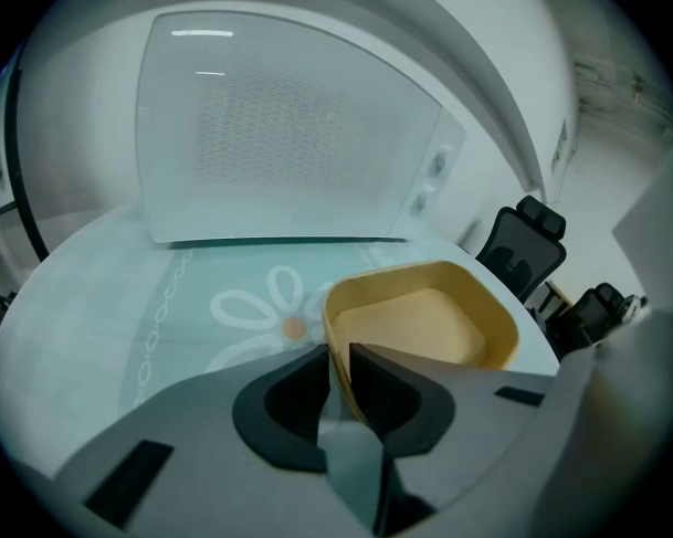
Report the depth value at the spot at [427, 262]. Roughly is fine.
6 inches.
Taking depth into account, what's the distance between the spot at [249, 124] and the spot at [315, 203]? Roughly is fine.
5 inches.
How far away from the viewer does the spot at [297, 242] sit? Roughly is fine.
9 inches.
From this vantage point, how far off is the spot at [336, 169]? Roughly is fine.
7 inches.
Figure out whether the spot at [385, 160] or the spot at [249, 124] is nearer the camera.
The spot at [249, 124].
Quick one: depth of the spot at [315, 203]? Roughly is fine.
8 inches.
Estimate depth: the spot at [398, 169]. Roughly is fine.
8 inches.
